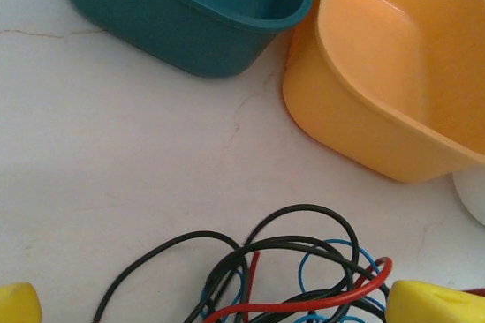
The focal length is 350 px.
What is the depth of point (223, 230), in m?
0.20
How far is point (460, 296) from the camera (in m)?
0.08
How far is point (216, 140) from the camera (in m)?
0.23
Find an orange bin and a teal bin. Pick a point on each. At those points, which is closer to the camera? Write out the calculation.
Orange bin: pixel (385, 85), depth ≈ 31.0 cm
Teal bin: pixel (204, 16), depth ≈ 18.3 cm
Comparison: 18.3 < 31.0
Closer to the camera: teal bin
